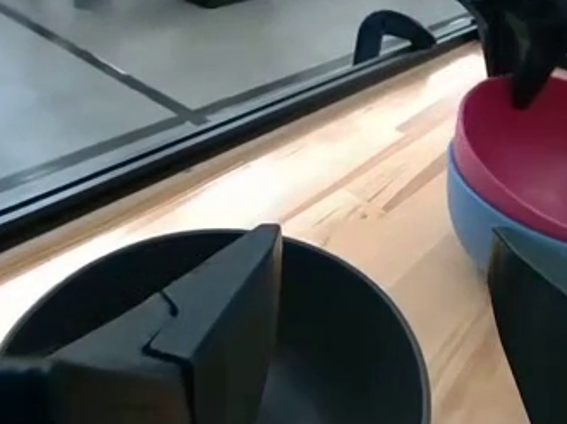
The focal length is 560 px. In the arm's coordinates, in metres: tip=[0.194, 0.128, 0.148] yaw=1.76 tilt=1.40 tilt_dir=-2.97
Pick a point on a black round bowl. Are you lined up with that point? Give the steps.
Black round bowl: at (346, 409)
Spot straight below the gripper: below the image
Offset right in the image ~ 0.007 m
Offset up in the image ~ 0.073 m
Image right, in the arm's axes = (cos(yaw), sin(yaw)) = (cos(1.76), sin(1.76)) = (-0.188, 0.982)
Image up, in the arm's axes = (-sin(yaw), cos(yaw)) = (-0.982, -0.188)
Move = offset right * image right + offset up * image up = 0.007 * (-0.188, 0.982) + 0.073 * (-0.982, -0.188) = (-0.073, -0.007) m
Goal = tip + move = (0.194, 0.128) + (-0.073, -0.007) = (0.121, 0.121) m
Length of the move = sqrt((-0.073)**2 + (-0.007)**2) = 0.073 m
Lined up (within 0.02 m)? 0.073 >= 0.02, so no
